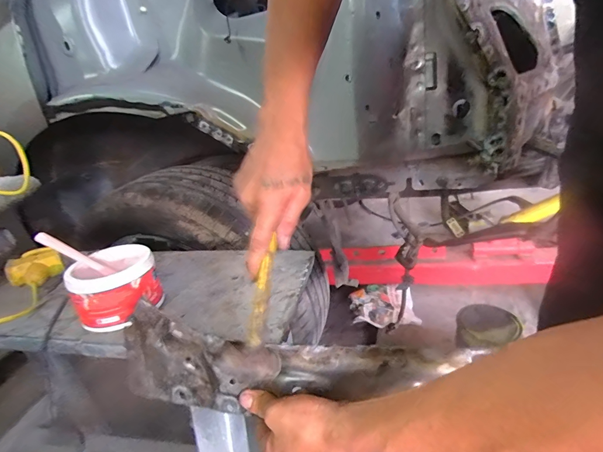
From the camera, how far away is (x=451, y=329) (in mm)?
1238

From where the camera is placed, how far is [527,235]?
758mm

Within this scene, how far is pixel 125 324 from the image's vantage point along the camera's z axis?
1.422 feet

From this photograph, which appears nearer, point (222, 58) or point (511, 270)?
point (222, 58)

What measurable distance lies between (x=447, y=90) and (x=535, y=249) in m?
0.81

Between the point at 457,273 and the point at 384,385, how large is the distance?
3.331ft

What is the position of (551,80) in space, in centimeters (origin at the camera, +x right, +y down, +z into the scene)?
(48.8, -28.4, 65.2)

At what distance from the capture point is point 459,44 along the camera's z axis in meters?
0.55

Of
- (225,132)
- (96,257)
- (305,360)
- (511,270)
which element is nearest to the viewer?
(305,360)

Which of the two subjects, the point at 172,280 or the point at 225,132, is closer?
the point at 172,280

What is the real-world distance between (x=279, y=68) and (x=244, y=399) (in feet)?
1.16

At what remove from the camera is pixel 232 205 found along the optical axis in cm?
76.9

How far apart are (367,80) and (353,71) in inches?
1.16

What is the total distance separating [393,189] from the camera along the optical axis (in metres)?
0.69

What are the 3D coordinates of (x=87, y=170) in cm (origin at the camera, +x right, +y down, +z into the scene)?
(-67.7, -17.7, 106.4)

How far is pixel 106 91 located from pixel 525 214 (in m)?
1.22

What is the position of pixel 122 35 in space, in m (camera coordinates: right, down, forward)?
(-0.409, -0.437, 0.769)

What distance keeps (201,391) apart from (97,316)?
165mm

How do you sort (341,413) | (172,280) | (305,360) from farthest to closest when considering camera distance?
(172,280)
(305,360)
(341,413)

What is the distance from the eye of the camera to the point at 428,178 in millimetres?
649

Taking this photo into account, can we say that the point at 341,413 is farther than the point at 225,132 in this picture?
No

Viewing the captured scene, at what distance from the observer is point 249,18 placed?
0.59 m

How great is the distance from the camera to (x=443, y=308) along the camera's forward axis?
1.31 meters
